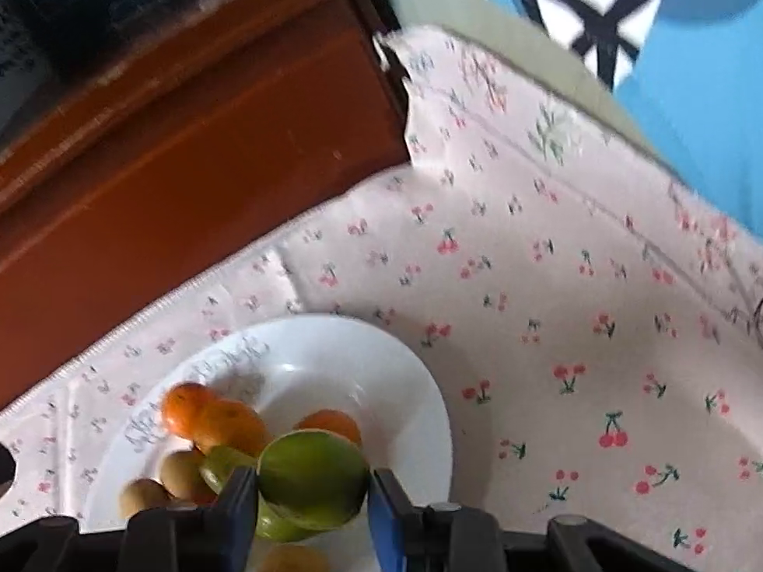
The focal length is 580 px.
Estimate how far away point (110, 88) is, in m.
0.30
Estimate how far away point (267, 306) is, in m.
0.37
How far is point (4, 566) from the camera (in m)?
0.07
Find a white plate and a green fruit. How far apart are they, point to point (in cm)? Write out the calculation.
White plate: pixel (298, 364), depth ≈ 31.0 cm
Green fruit: pixel (310, 476), depth ≈ 13.5 cm
Difference across the image ≈ 2.2 cm
Depth difference = 31.0 - 13.5 = 17.5 cm
Total distance = √(difference across the image² + depth difference²) = √(2.2² + 17.5²) = 17.6 cm
